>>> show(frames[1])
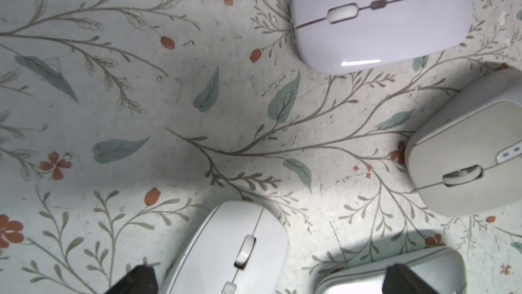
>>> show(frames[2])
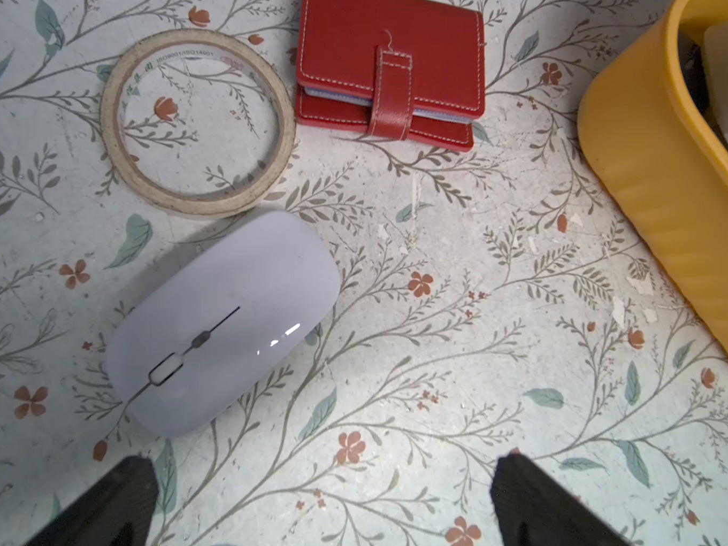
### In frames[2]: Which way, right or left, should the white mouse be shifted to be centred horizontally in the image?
right

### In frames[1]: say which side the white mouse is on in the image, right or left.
right

